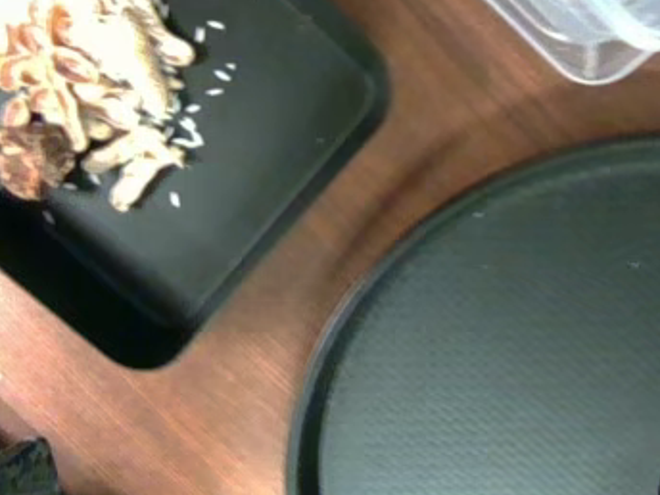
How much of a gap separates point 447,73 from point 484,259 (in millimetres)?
92

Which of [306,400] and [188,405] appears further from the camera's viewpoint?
[188,405]

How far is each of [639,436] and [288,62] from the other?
0.261 m

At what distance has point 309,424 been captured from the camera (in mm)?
329

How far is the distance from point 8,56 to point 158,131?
8.0 centimetres

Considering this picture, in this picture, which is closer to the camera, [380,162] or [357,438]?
[380,162]

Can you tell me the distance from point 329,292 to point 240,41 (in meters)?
0.130

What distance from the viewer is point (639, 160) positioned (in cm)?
28.3

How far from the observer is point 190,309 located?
1.081ft

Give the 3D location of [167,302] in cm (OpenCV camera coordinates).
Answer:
(-8.4, 2.9, 33.0)

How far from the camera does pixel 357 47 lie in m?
0.284

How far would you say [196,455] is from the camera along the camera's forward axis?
35.1cm

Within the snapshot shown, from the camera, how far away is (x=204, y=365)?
338mm

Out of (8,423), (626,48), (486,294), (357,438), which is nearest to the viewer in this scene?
(626,48)

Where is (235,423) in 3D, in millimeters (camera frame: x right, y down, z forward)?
(-51, 96, 343)

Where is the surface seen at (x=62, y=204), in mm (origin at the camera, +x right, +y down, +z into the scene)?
(-136, -22, 325)

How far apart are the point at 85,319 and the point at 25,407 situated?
0.089 metres

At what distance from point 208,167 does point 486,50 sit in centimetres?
14.5

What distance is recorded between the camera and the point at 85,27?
0.973 feet

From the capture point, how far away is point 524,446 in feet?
1.062

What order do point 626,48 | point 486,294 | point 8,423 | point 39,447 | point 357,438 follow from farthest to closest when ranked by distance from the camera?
1. point 8,423
2. point 357,438
3. point 486,294
4. point 626,48
5. point 39,447

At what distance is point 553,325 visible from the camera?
30.8cm

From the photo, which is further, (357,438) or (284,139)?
(357,438)
